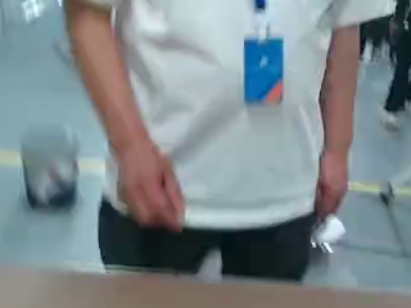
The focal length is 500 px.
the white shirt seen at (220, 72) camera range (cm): 65.6
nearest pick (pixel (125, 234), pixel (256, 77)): pixel (256, 77)
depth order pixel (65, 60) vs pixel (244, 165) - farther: pixel (65, 60)
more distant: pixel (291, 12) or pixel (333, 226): pixel (333, 226)
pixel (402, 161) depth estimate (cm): 325.8
